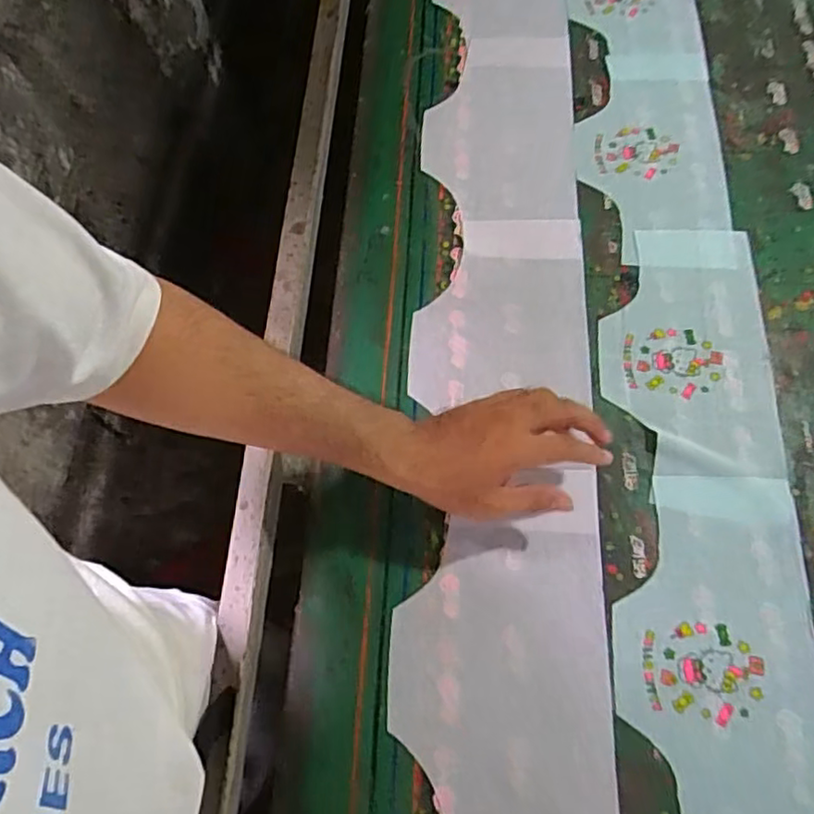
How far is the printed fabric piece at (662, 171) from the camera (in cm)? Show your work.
Edges: (634, 79), (634, 265)
Physical size ≈ 20.4 cm
Size in the image = 265 - 79 = 186 px
Focal length ≈ 640 px
Depth = focal length × physical size / size in the image = 640 × 20.4 / 186 = 70.2 cm
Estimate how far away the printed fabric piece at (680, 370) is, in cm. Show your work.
Edges: (665, 231), (699, 476)
Physical size ≈ 23.3 cm
Size in the image = √((699 - 665)² + (476 - 231)²) = 247 px
Depth = focal length × physical size / size in the image = 640 × 23.3 / 247 = 60.4 cm
